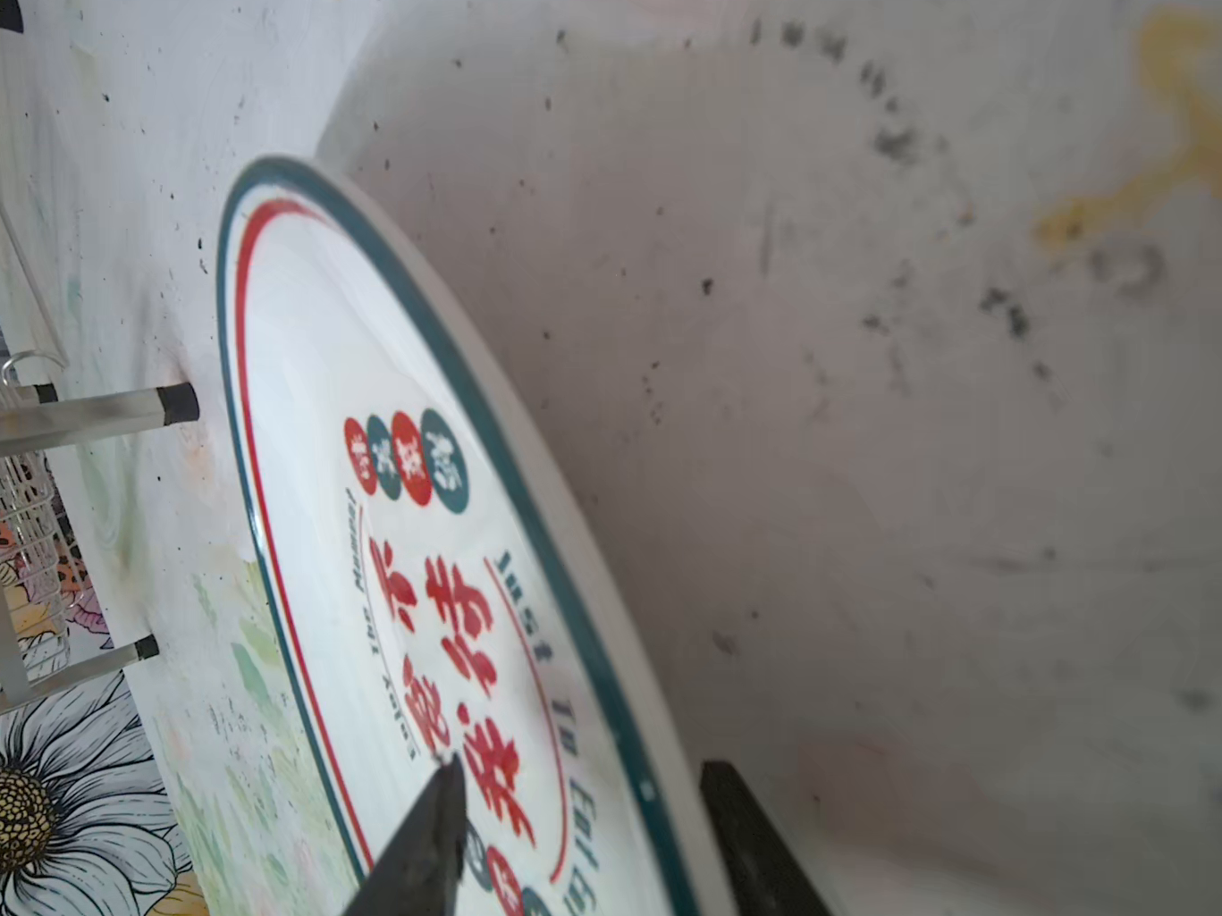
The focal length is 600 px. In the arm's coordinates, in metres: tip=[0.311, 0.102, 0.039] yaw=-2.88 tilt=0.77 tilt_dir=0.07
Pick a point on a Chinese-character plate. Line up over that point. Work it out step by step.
Chinese-character plate: pixel (451, 617)
Going straight down, the gripper lands at: (598, 776)
Error right in the image ≈ -0.045 m
Error up in the image ≈ 0.005 m
Image right, in the arm's axes = (cos(yaw), sin(yaw)) = (cos(-2.88), sin(-2.88)) = (-0.966, -0.259)
Image up, in the arm's axes = (-sin(yaw), cos(yaw)) = (0.259, -0.966)
Move = error right · image right + error up · image up = -0.045 · (-0.966, -0.259) + 0.005 · (0.259, -0.966) = (0.045, 0.007) m
Goal = tip + move = (0.311, 0.102) + (0.045, 0.007) = (0.356, 0.109) m
Length of the move = √(0.045² + 0.007²) = 0.046 m
Lined up before moving (within 0.02 m)? 0.046 ≥ 0.02, so no
